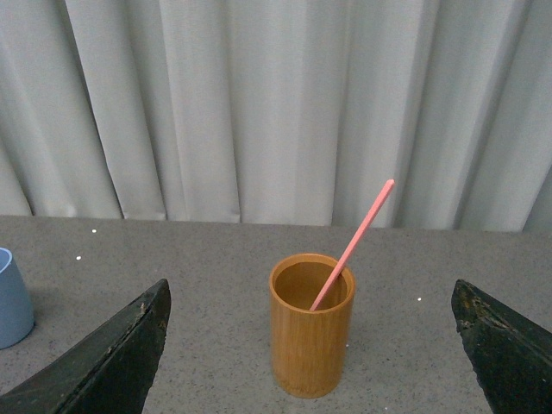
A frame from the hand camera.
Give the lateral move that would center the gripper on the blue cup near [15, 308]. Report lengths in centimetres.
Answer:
It comes to 31.5 cm left.
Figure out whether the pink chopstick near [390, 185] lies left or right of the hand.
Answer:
That's right.
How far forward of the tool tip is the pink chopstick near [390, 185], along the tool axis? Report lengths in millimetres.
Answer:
About 208 mm.
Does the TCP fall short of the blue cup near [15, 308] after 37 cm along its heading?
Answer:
nope
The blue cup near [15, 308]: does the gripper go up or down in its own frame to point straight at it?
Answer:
It's down.
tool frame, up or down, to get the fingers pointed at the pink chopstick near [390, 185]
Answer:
You'd move down.
